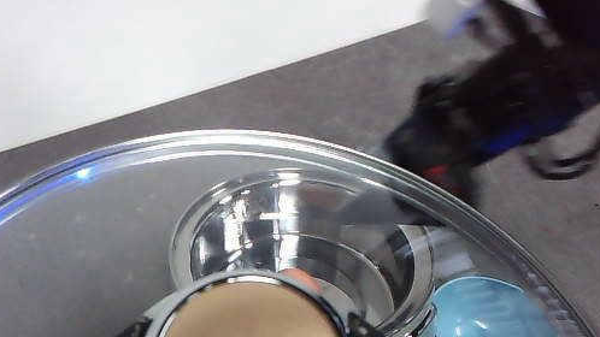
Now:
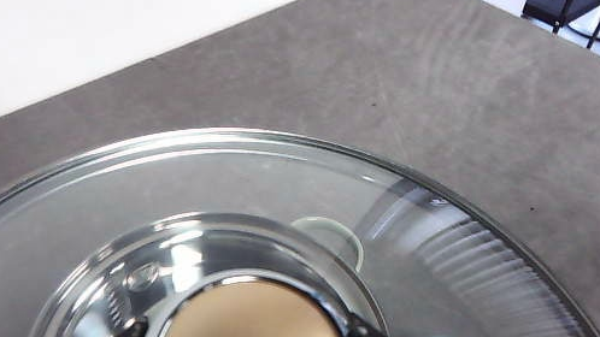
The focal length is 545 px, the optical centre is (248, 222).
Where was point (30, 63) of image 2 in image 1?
[179, 66]
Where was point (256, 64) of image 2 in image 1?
[358, 77]
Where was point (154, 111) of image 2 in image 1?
[270, 109]
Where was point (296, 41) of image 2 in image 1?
[397, 61]
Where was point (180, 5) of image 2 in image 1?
[299, 27]
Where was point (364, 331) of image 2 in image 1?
on the gripper
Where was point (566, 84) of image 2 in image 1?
out of view
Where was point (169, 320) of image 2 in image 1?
moved
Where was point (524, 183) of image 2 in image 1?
[592, 184]
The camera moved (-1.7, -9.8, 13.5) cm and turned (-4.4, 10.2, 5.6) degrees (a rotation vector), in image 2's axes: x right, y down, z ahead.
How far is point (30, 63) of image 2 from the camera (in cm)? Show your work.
Same point in image 1: (179, 66)
Lens distortion: small
Corrected for the turn = (179, 66) rotated by (4.4, -10.2, -5.6) degrees = (56, 25)
Shift in y = 25 - 63 = -38 px
Pixels from centre = 25 - 222 = -197 px
Depth = (focal length * move down - pixels from centre * move ahead) / shift = (545 * (-9.8) - (-197) * 13.5) / (-38) = (-5341 - (-2659.5)) / (-38) = -2681.5 / (-38) = 70.6 cm
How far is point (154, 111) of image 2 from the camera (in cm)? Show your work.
Same point in image 1: (270, 109)
Lens distortion: small
Corrected for the turn = (270, 109) rotated by (4.4, -10.2, -5.6) degrees = (158, 66)
Shift in y = 66 - 111 = -45 px
Pixels from centre = 66 - 222 = -156 px
Depth = (focal length * move down - pixels from centre * move ahead) / shift = (545 * (-9.8) - (-156) * 13.5) / (-45) = (-5341 - (-2106)) / (-45) = -3235 / (-45) = 71.9 cm
